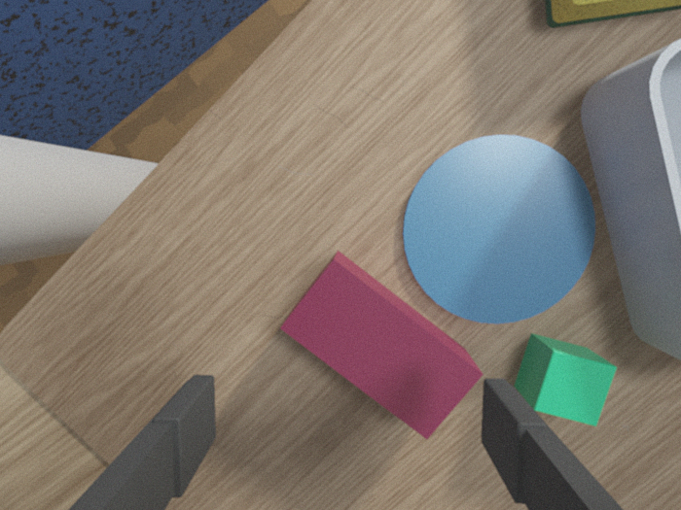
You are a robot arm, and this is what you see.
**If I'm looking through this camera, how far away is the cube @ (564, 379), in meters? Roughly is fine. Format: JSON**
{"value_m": 0.22}

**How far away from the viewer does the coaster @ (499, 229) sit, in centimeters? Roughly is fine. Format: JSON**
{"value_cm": 24}

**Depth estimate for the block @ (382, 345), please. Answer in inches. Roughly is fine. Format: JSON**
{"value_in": 8}

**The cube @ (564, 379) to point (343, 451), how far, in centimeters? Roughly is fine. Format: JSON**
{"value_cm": 12}

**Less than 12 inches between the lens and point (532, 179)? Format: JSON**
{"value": true}

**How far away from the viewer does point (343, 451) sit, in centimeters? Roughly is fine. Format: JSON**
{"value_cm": 26}

